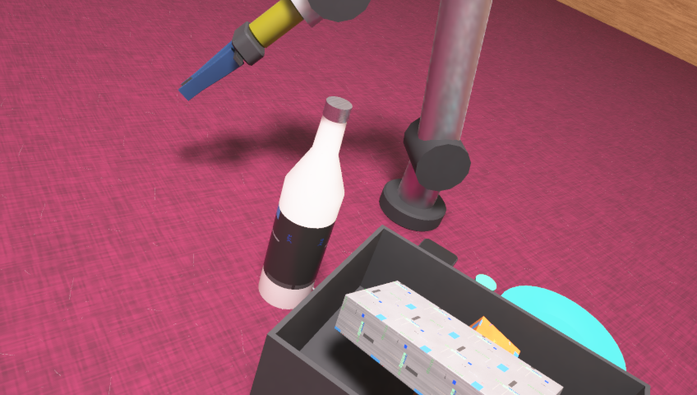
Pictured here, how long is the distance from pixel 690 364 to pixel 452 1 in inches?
28.02

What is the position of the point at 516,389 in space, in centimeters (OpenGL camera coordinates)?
(16.5, -18.8, -49.1)

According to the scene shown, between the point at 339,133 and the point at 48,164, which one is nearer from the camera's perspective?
the point at 339,133

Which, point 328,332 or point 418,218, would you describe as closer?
point 328,332

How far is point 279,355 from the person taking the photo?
506mm

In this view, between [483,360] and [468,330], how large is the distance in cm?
5.7

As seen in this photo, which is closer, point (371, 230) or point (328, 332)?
point (328, 332)

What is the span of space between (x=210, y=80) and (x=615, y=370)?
667mm

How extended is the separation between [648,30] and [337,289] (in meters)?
3.658

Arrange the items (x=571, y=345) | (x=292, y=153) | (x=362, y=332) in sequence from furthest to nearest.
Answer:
1. (x=292, y=153)
2. (x=571, y=345)
3. (x=362, y=332)

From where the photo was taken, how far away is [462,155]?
0.842 m

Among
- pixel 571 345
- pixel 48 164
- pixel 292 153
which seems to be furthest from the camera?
pixel 292 153

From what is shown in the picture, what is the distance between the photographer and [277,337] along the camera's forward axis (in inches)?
19.82

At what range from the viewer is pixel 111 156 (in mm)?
851

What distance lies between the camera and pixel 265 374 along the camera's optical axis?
53.2 centimetres

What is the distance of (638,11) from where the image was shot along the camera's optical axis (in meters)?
3.430

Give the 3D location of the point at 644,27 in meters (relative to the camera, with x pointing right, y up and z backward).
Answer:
(2.023, 1.159, -3.415)

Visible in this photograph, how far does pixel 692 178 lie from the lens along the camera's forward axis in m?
1.554

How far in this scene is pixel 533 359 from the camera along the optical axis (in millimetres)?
658

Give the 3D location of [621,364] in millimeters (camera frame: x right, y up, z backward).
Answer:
(418, -256, -765)

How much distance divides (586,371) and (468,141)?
30.34 inches

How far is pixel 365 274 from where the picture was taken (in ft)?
2.462

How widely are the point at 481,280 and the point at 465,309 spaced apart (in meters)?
0.045
